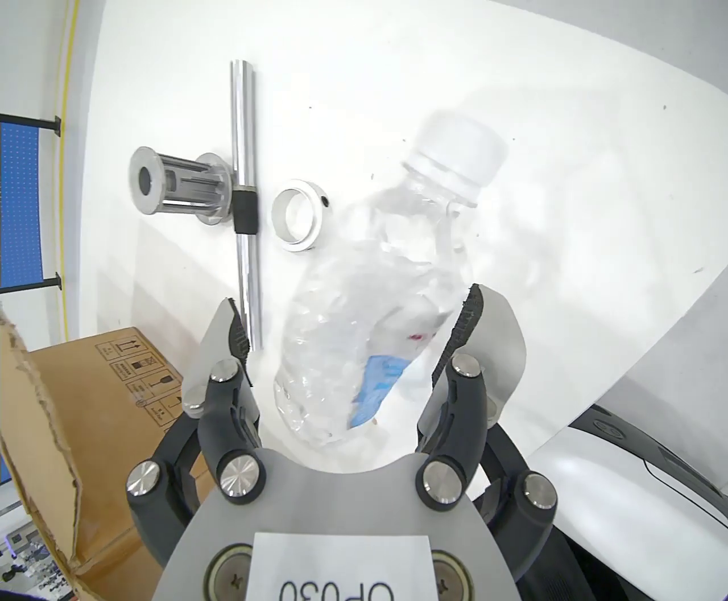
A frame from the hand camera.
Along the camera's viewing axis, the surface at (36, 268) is eight feet out.
